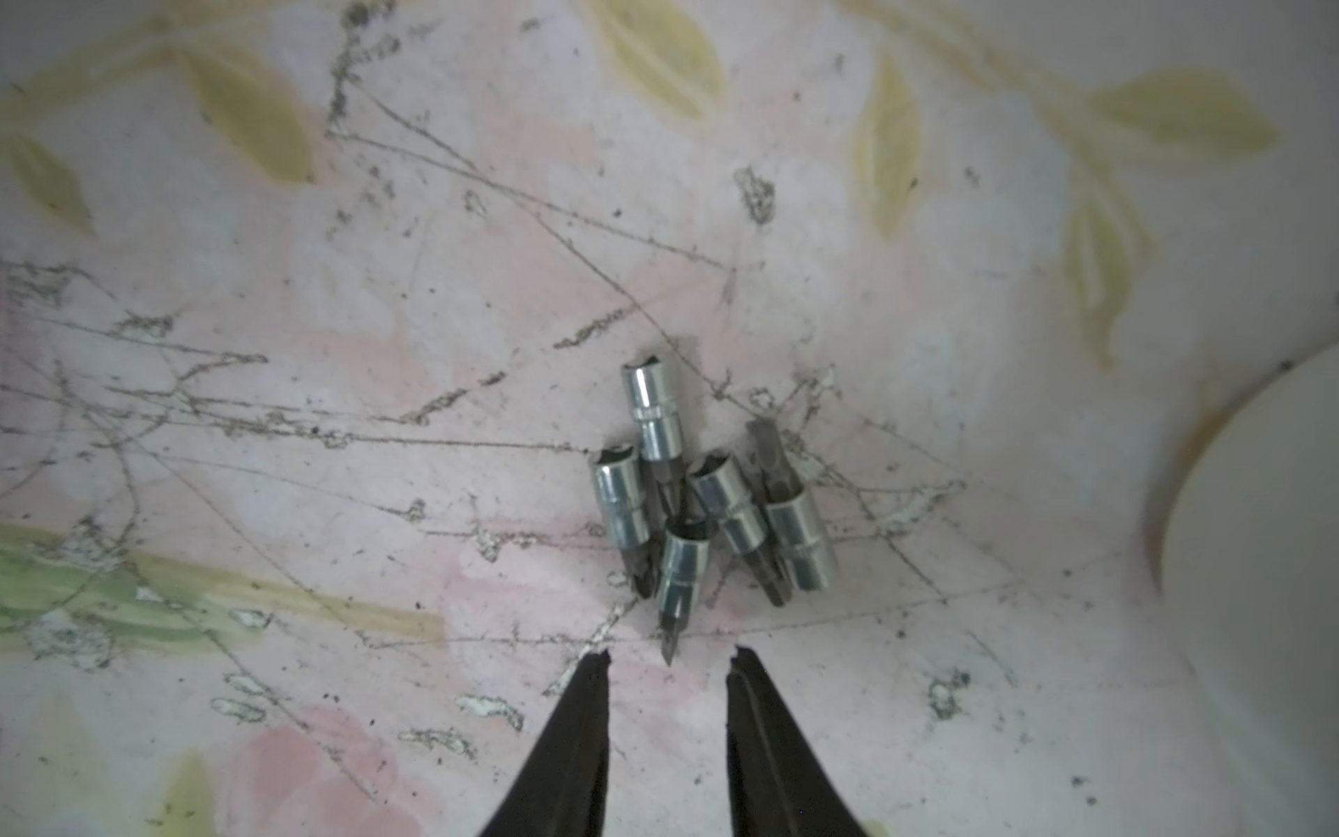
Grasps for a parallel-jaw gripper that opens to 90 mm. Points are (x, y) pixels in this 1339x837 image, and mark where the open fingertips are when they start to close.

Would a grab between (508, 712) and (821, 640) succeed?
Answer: No

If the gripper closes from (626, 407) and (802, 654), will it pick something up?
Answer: No

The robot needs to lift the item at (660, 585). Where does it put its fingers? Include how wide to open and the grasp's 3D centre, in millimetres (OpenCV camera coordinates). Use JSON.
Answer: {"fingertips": [[559, 569], [868, 428]], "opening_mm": 72, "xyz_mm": [8, 19, 99]}

